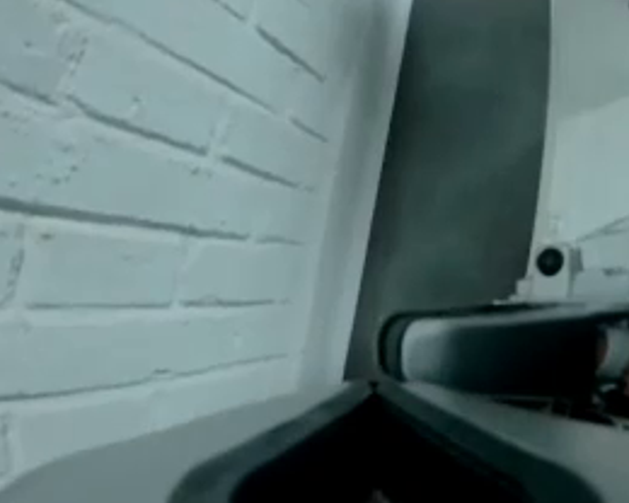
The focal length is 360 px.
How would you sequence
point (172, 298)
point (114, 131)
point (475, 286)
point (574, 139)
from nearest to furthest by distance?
point (114, 131) < point (172, 298) < point (475, 286) < point (574, 139)

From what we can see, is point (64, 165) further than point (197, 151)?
No

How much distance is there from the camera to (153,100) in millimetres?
236

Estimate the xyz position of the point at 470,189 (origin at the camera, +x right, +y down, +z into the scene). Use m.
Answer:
(0.174, -0.067, 0.380)

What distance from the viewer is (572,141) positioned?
244.2 centimetres

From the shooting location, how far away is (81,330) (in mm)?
230

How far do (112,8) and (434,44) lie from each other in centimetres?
38.0

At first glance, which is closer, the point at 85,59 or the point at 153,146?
the point at 85,59

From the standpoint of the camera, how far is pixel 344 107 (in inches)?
15.93

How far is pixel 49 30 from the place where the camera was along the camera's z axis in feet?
0.550

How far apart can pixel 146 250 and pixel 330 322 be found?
0.246m

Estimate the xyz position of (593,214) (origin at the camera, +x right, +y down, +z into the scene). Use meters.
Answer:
(2.142, -0.243, 2.340)

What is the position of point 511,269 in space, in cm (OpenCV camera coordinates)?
(20.4, 2.3, 35.0)

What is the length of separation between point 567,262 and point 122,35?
30.1cm

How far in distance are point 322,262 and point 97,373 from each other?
0.827ft

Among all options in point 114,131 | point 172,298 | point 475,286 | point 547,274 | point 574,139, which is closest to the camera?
point 547,274

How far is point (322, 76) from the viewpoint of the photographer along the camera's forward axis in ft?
1.209

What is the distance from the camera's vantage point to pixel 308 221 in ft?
1.316

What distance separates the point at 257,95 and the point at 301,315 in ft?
0.801

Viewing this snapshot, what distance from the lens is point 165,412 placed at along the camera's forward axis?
0.302 meters

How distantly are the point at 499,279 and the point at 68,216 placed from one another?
1.254 feet

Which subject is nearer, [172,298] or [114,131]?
[114,131]

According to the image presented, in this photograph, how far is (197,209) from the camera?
0.942 ft
